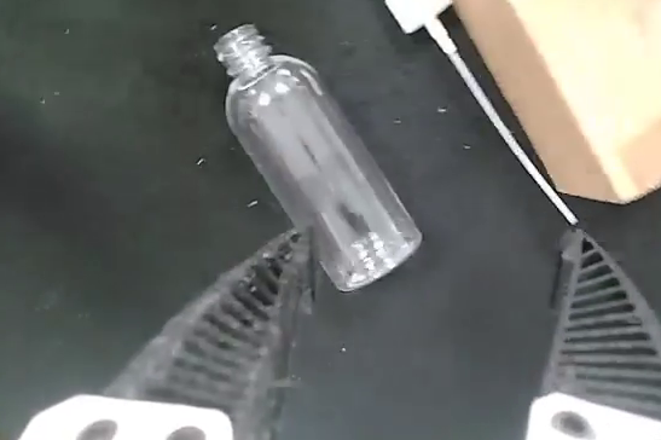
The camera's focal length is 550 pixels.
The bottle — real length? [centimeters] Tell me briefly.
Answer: It comes to about 11.4 cm.
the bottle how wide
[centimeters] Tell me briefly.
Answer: 4.1 cm
